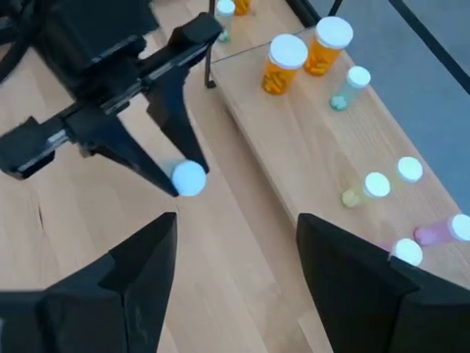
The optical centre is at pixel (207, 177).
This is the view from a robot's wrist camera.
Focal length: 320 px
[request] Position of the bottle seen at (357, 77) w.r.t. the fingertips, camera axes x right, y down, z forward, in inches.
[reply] [6.6, -5.0, 10.3]
